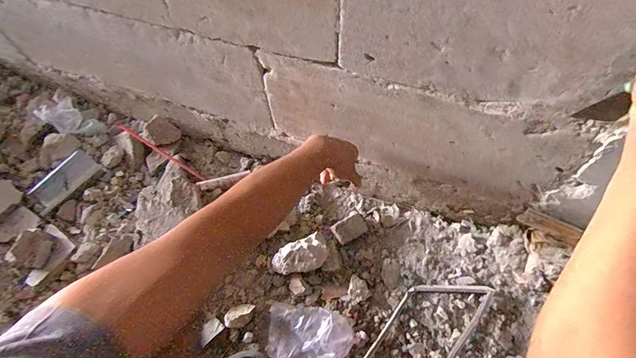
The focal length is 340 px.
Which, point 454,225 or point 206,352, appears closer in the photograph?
point 206,352

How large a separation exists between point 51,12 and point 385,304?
0.808 metres

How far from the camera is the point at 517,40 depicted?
0.356 m

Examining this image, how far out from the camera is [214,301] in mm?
665

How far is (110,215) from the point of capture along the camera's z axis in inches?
28.84

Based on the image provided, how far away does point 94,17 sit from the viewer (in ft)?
1.849

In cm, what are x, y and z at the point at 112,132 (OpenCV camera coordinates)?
(-50.3, -11.5, 84.1)

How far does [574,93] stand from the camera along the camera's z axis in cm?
38.2

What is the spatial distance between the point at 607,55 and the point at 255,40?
0.410 meters

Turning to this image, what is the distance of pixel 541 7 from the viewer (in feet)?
1.057

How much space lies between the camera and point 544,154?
0.470 meters

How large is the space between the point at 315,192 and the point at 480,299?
392 millimetres

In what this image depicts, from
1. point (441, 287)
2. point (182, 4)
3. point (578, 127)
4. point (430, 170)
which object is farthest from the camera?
point (441, 287)

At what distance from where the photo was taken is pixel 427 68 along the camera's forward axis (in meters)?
0.423

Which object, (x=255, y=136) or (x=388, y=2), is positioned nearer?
(x=388, y=2)

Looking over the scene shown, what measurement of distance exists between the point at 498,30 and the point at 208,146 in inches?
25.97

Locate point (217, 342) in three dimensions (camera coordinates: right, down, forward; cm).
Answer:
(-18.6, 30.2, 63.3)

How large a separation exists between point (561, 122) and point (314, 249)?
17.41 inches

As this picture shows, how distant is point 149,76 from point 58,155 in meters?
0.338

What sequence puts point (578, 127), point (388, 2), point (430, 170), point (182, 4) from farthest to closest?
1. point (430, 170)
2. point (182, 4)
3. point (578, 127)
4. point (388, 2)

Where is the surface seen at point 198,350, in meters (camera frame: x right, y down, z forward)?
(-0.218, 0.312, 0.626)

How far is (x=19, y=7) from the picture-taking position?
0.630 metres

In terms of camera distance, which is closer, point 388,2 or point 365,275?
point 388,2
